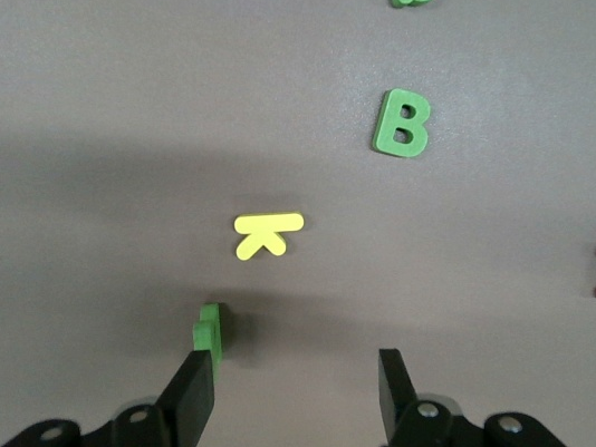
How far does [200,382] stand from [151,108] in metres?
0.129

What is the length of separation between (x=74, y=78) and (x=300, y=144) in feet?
0.358

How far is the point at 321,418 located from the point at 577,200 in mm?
184

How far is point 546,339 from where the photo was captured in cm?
23.8

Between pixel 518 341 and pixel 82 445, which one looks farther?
pixel 518 341

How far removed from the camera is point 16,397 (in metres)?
0.233

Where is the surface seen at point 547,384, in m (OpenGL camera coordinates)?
(0.145, -0.093, -0.243)

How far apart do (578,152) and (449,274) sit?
9.4cm

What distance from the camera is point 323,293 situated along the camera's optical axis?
0.228 metres

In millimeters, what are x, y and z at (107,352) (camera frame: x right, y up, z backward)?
(-98, -67, -230)

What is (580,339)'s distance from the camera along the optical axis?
23.9 centimetres

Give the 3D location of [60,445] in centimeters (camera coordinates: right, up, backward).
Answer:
(-5.5, -5.2, -10.4)

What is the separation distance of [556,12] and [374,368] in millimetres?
207

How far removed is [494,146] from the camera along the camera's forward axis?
215 millimetres

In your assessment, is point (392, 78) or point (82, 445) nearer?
point (82, 445)

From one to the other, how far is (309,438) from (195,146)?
171 mm

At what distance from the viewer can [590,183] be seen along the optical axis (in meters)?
0.221

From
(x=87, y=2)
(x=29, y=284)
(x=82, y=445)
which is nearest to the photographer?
(x=82, y=445)

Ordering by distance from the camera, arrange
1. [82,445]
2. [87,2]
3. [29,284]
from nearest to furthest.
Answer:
[82,445] < [87,2] < [29,284]

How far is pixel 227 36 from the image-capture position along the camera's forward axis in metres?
0.201

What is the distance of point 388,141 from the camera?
0.676 ft

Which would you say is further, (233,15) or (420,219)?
(420,219)

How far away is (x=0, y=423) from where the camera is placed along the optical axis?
23.6 cm
